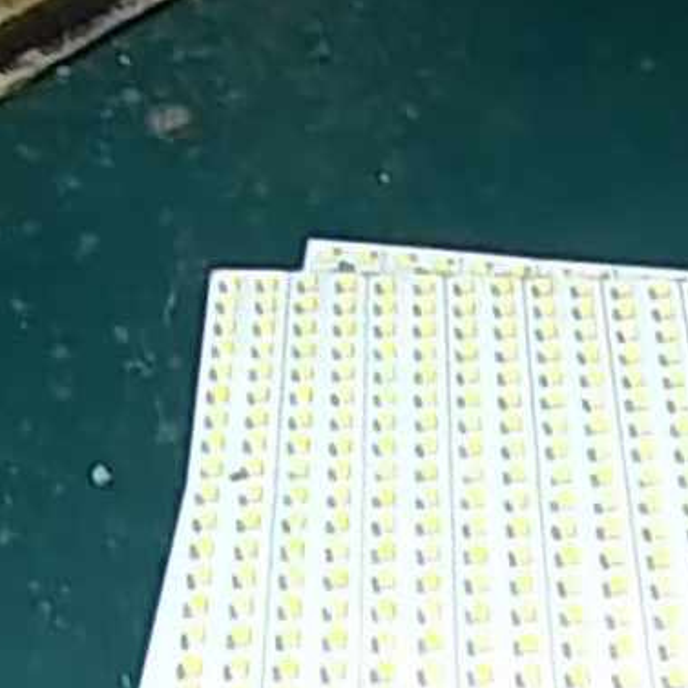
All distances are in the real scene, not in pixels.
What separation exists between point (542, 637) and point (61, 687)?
0.301 feet

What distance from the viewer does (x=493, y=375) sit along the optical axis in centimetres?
32.2

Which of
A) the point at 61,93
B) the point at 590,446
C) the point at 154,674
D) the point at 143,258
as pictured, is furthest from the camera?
the point at 61,93

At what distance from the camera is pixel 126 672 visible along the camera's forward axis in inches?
10.82

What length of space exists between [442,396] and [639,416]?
0.139 ft

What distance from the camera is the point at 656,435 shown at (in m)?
0.31

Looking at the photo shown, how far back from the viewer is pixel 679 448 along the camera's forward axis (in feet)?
1.01

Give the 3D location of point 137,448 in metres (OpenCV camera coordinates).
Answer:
(-0.044, 0.022, 0.311)

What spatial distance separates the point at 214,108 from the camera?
384 millimetres

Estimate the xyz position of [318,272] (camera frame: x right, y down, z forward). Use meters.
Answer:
(-0.006, -0.017, 0.341)

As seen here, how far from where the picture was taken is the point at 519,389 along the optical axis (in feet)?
1.05

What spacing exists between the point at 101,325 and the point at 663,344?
0.418 feet

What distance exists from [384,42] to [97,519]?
0.17 metres

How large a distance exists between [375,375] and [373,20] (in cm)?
12.9

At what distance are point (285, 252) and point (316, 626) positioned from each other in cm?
10.1

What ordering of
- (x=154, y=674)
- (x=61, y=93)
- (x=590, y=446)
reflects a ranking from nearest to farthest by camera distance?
(x=154, y=674), (x=590, y=446), (x=61, y=93)

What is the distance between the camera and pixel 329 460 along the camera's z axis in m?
0.31

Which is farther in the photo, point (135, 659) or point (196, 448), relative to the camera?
point (196, 448)

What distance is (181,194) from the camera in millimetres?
362

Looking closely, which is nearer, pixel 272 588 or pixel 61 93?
pixel 272 588

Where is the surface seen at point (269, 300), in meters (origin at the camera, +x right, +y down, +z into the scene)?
(-0.017, -0.010, 0.336)

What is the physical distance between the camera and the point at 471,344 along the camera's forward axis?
1.074 feet
